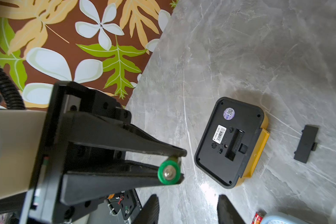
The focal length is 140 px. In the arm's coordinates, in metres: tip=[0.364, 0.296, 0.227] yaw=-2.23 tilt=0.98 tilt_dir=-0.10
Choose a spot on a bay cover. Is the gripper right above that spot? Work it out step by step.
Bay cover: pixel (305, 144)
Where the gripper would land: (264, 183)
Gap right in the picture ≈ 0.070 m
Gap up in the picture ≈ 0.057 m
Picture right, in the arm's axes = (cos(yaw), sin(yaw)) = (cos(-2.23), sin(-2.23)) = (-0.612, -0.790)
Picture up, in the arm's axes = (-sin(yaw), cos(yaw)) = (0.790, -0.612)
Move = gap right · picture right + gap up · picture up = 0.070 · (-0.612, -0.790) + 0.057 · (0.790, -0.612) = (0.002, -0.090) m
New position = tip + move = (0.364, 0.296) + (0.002, -0.090) = (0.366, 0.206) m
Distance to move = √(0.002² + (-0.090)²) = 0.090 m
Lined up (within 0.02 m)? 0.090 ≥ 0.02, so no
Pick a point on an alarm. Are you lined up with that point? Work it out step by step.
Alarm: pixel (229, 141)
Where the gripper would land: (264, 183)
Gap right in the picture ≈ -0.041 m
Gap up in the picture ≈ 0.069 m
Picture right, in the arm's axes = (cos(yaw), sin(yaw)) = (cos(-2.23), sin(-2.23)) = (-0.612, -0.790)
Picture up, in the arm's axes = (-sin(yaw), cos(yaw)) = (0.790, -0.612)
Move = gap right · picture right + gap up · picture up = -0.041 · (-0.612, -0.790) + 0.069 · (0.790, -0.612) = (0.080, -0.010) m
New position = tip + move = (0.364, 0.296) + (0.080, -0.010) = (0.444, 0.286) m
Distance to move = √(0.080² + (-0.010)²) = 0.081 m
Lined up (within 0.02 m)? 0.081 ≥ 0.02, so no
